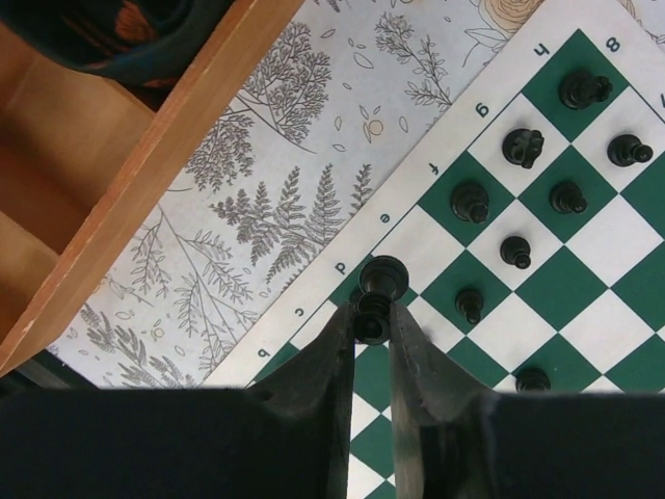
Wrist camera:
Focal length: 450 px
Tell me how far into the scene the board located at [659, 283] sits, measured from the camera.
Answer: ~226 millimeters
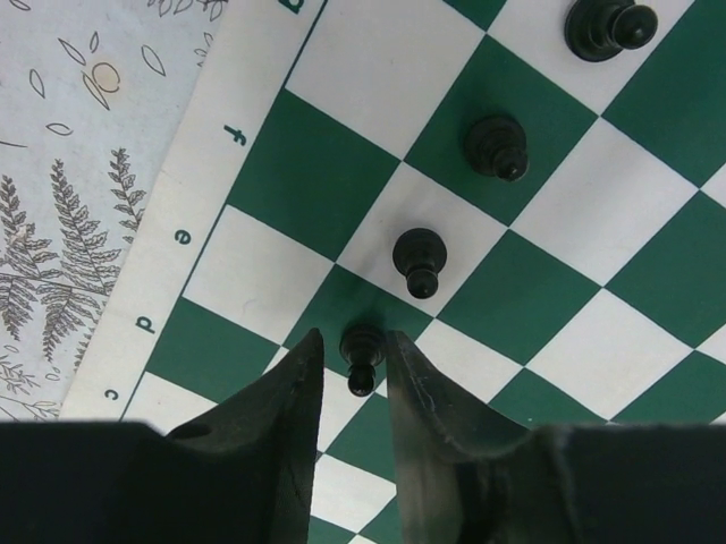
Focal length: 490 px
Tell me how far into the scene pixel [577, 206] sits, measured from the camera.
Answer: ~139 millimeters
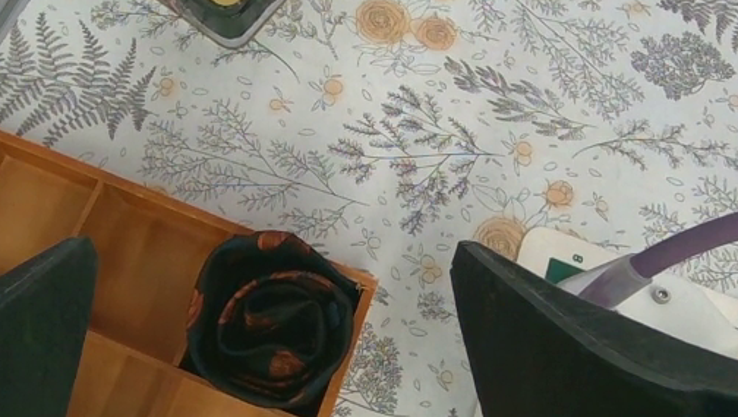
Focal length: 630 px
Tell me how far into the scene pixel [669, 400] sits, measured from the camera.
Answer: ~73 millimeters
